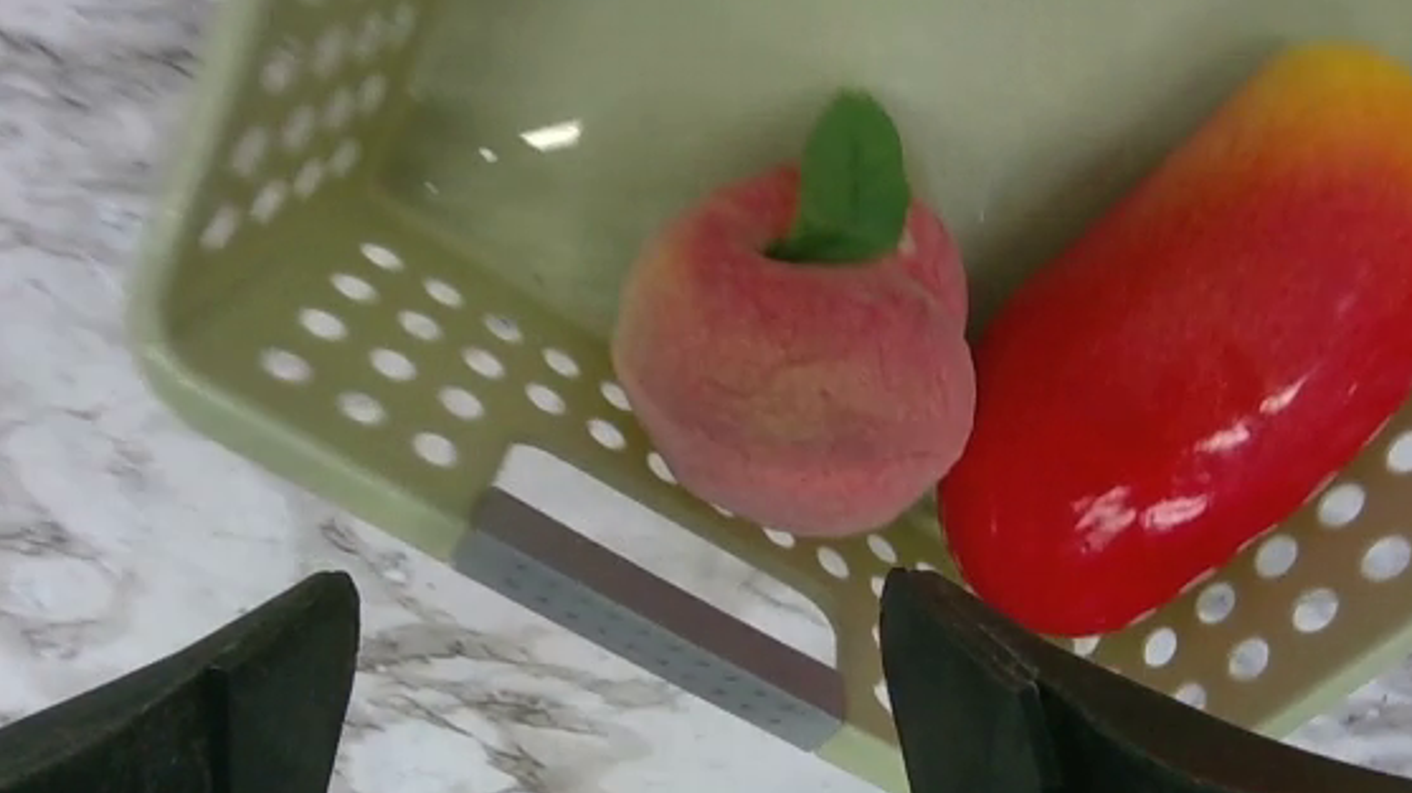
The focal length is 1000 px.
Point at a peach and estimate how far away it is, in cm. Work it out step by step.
Location: (802, 391)
Endpoints: (622, 306), (972, 398)
Size in the image = √((972 - 622)² + (398 - 306)²) = 362 px
Physical size ≈ 6.5 cm
Distance from the camera = focal length · physical size / size in the image = 1000 · 6.5 / 362 = 18.0 cm
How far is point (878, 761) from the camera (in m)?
0.190
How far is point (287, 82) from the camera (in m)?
0.157
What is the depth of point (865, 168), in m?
0.178
